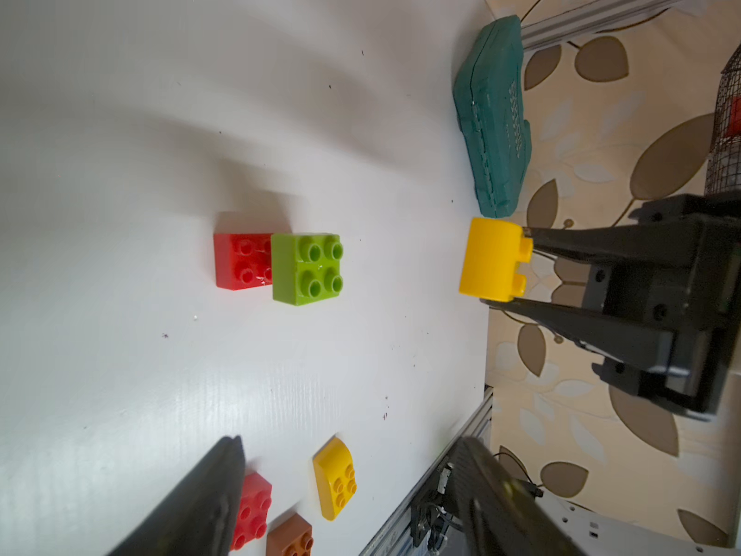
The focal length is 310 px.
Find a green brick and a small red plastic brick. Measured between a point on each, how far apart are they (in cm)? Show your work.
Green brick: at (306, 279), depth ≈ 15.3 cm
Small red plastic brick: at (241, 249), depth ≈ 18.7 cm
Gap across the image ≈ 4.7 cm
Depth gap = 18.7 − 15.3 = 3.4 cm
Total distance = √(gap across the image² + depth gap²) = √(4.7² + 3.4²) = 5.8 cm
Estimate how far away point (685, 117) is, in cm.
52.7
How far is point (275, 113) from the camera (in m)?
0.220
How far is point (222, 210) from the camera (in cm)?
19.6
